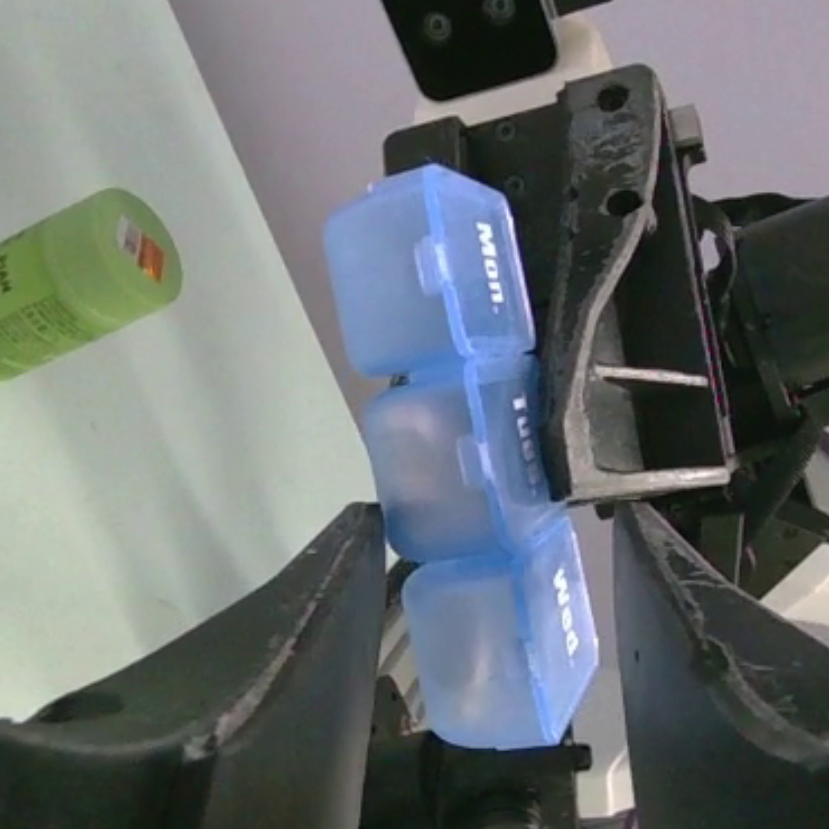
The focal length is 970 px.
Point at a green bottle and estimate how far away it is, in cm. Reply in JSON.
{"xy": [81, 272], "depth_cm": 35.2}
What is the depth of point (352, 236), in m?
0.136
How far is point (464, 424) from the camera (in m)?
0.140
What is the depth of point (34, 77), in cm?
52.2
